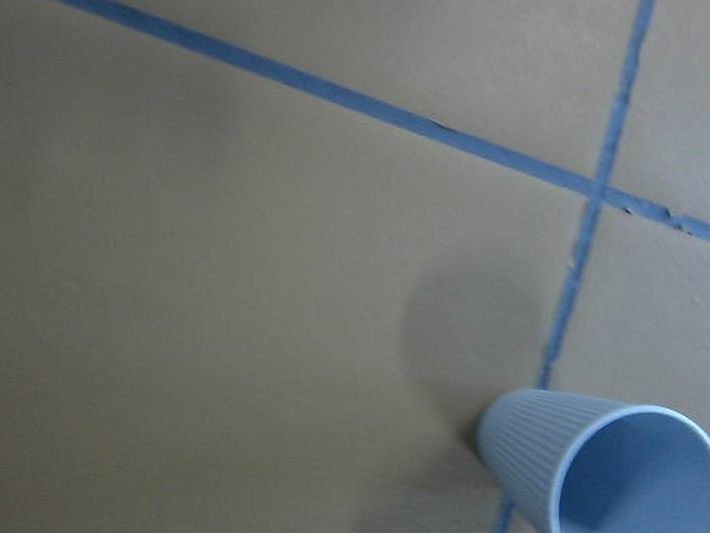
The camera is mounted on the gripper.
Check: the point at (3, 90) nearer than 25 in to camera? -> yes
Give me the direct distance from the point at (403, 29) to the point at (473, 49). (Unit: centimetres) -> Best guess: 4 cm.
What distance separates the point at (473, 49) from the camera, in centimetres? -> Roughly 37 cm from the viewpoint.
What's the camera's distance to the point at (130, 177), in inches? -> Looks like 13 in.
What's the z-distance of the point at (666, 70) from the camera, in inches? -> Maybe 16 in.
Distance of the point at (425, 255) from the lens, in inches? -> Close to 14 in.
